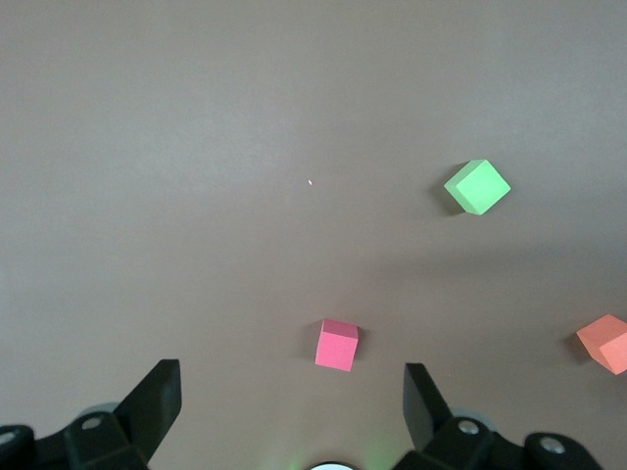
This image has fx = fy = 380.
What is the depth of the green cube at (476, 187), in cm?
55.5
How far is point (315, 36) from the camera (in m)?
0.60
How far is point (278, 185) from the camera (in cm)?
64.0
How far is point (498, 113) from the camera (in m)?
0.61
